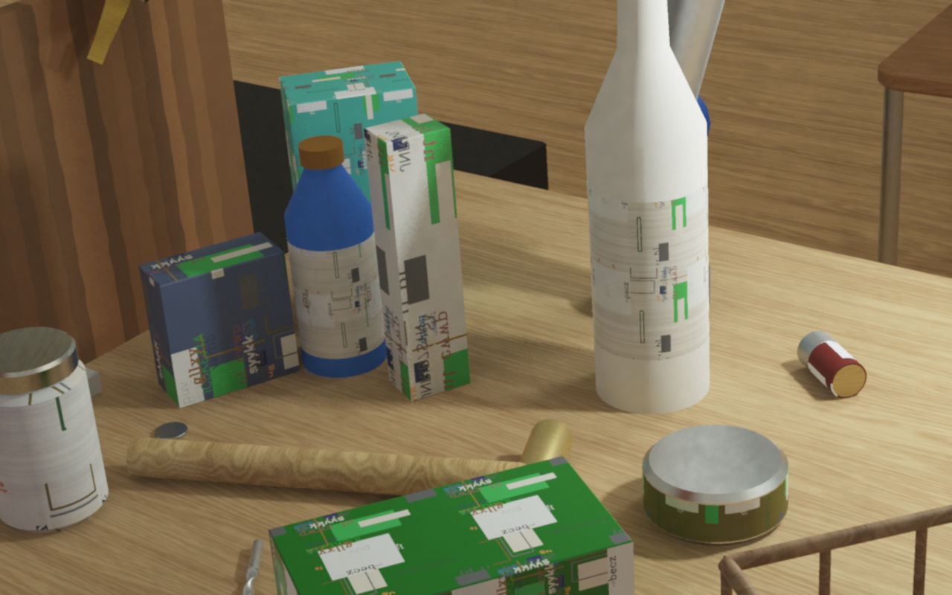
is the coin at pixel (171, 431) nearer to camera compared to the can at pixel (715, 484)
Options: No | Yes
No
How much distance separates the camera from the box at pixel (220, 318)?
Options: 2.185 meters | 4.045 meters | 1.180 meters
1.180 meters
Estimate the camera's range to the hammer at pixel (328, 464).
Options: 0.683 meters | 1.068 meters | 0.436 meters
1.068 meters
Find the distance between the spot at pixel (155, 331) and the camera.
Options: 1.871 meters | 1.192 meters
1.192 meters
